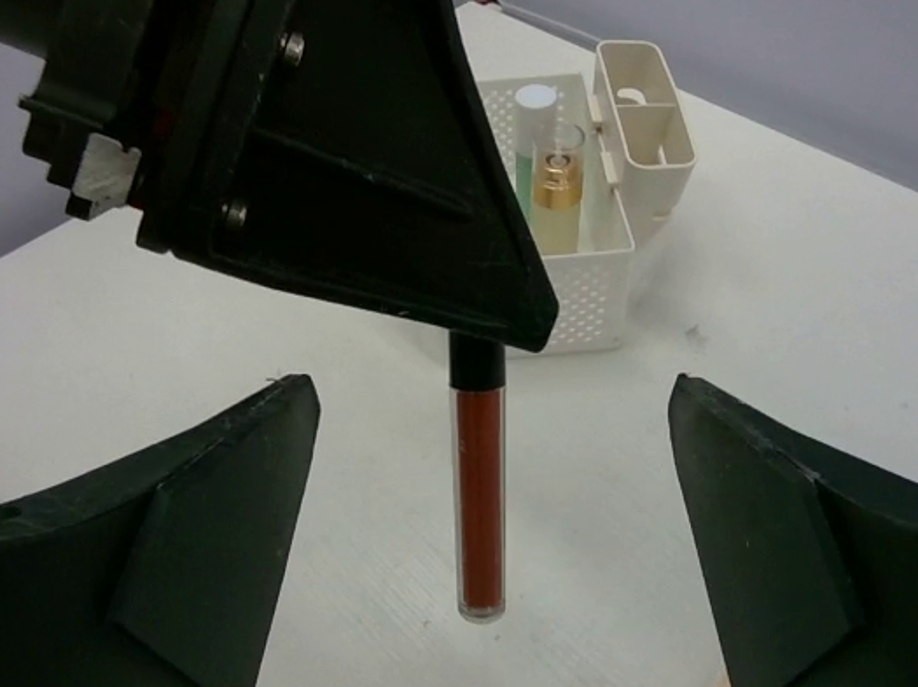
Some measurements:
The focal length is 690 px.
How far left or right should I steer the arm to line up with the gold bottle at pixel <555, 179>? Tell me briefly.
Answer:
0.043m to the right, approximately.
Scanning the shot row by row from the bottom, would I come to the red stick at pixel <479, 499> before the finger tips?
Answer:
Yes.
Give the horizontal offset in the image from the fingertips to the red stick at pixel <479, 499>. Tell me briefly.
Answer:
Looks like 0.002m to the left.
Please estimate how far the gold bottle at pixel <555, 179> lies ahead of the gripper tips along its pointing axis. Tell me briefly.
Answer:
0.286m along the approach axis.
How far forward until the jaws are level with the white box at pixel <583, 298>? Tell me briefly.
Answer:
Roughly 0.208m.
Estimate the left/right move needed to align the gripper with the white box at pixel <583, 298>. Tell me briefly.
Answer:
0.059m to the right, approximately.
